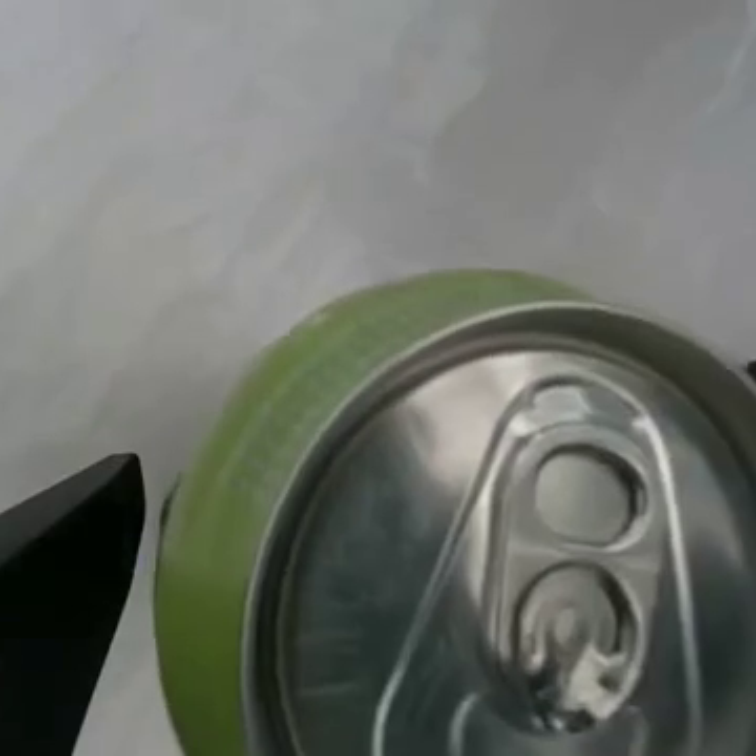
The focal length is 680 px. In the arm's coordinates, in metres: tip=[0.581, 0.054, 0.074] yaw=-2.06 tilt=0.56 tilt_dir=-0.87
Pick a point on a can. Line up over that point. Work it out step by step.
Can: pixel (502, 559)
Where the gripper would land: (388, 496)
Gap right in the image ≈ -0.003 m
Gap up in the image ≈ -0.005 m
Image right, in the arm's axes = (cos(yaw), sin(yaw)) = (cos(-2.06), sin(-2.06)) = (-0.470, -0.883)
Image up, in the arm's axes = (-sin(yaw), cos(yaw)) = (0.883, -0.470)
Move = gap right * image right + gap up * image up = -0.003 * (-0.470, -0.883) + (-0.005) * (0.883, -0.470) = (-0.003, 0.005) m
New position = tip + move = (0.581, 0.054) + (-0.003, 0.005) = (0.578, 0.059) m
Distance to move = sqrt((-0.003)^2 + 0.005^2) = 0.006 m
Lined up before moving (within 0.02 m)? 0.006 < 0.02, so yes
